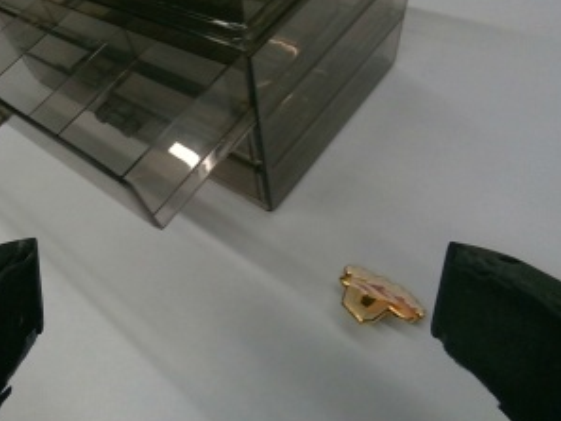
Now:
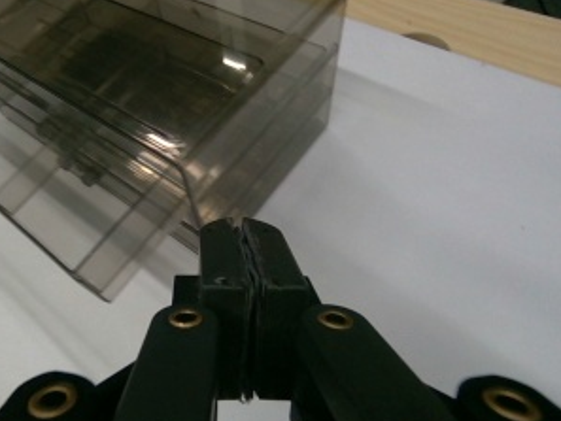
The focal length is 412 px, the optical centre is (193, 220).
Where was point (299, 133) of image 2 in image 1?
[366, 64]
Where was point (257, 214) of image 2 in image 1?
[318, 160]
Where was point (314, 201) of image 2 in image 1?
[384, 143]
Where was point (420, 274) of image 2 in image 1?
[523, 217]
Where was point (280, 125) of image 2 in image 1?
[350, 44]
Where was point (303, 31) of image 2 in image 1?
out of view
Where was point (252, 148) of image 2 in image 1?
[320, 64]
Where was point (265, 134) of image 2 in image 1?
[334, 51]
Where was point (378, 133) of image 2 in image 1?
[454, 69]
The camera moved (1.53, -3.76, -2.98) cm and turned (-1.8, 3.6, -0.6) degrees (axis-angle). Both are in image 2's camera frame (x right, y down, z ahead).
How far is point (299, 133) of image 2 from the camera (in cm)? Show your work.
In image 1: (366, 64)
Lens distortion: small
Corrected for the turn = (366, 64) rotated by (1.8, -3.6, 0.6) degrees = (340, 55)
Parallax in y = 55 - 133 = -78 px
Pixels from centre = 55 - 220 = -165 px
Depth = (focal length * move down - pixels from centre * move ahead) / parallax = (412 * (-3.76) - (-165) * (-2.98)) / (-78) = (-1549.12 - 491.7) / (-78) = -2040.82 / (-78) = 26.2 cm
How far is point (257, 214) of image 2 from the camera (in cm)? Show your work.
In image 1: (318, 160)
Lens distortion: small
Corrected for the turn = (318, 160) rotated by (1.8, -3.6, 0.6) degrees = (291, 149)
Parallax in y = 149 - 214 = -65 px
Pixels from centre = 149 - 220 = -71 px
Depth = (focal length * move down - pixels from centre * move ahead) / parallax = (412 * (-3.76) - (-71) * (-2.98)) / (-65) = (-1549.12 - 211.58) / (-65) = -1760.7 / (-65) = 27.1 cm
